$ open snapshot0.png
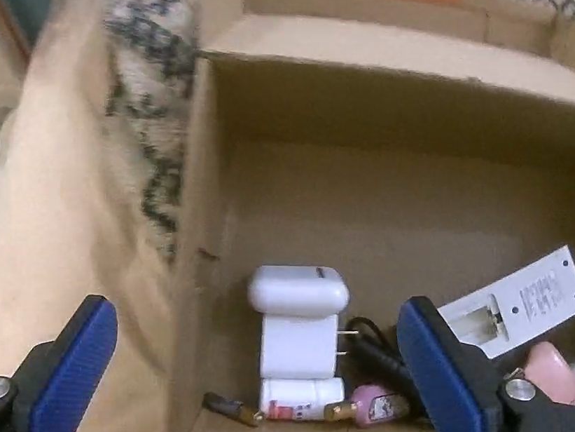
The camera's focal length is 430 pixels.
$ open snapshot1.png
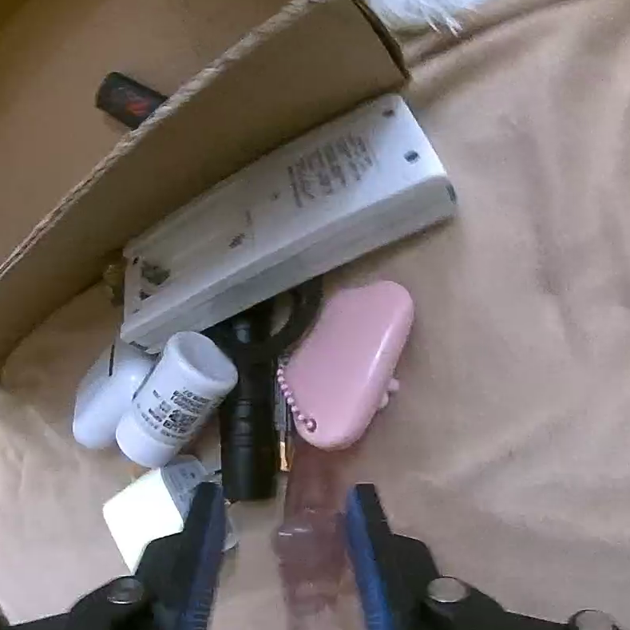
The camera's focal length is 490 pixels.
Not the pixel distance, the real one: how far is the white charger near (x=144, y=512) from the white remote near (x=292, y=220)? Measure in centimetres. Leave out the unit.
11.2

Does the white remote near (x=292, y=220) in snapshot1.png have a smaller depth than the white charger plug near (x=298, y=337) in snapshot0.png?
Yep.

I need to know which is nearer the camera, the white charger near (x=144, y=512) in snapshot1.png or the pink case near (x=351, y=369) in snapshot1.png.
pink case

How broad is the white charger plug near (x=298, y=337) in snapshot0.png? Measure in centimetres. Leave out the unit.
4.3

